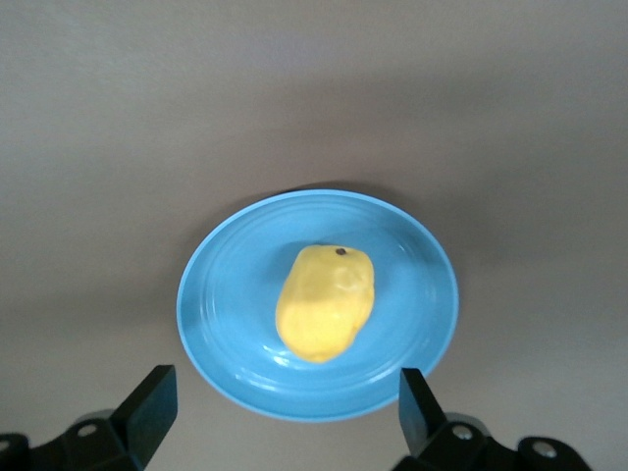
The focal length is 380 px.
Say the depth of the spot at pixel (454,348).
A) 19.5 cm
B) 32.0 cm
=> B) 32.0 cm
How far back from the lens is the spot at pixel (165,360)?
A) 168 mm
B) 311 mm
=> B) 311 mm
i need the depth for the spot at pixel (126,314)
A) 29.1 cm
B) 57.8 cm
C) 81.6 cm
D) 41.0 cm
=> A) 29.1 cm
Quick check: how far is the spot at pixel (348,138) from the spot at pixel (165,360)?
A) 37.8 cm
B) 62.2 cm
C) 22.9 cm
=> C) 22.9 cm
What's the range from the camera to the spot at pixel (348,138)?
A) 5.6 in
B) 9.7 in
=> B) 9.7 in
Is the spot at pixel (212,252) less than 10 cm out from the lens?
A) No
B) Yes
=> A) No
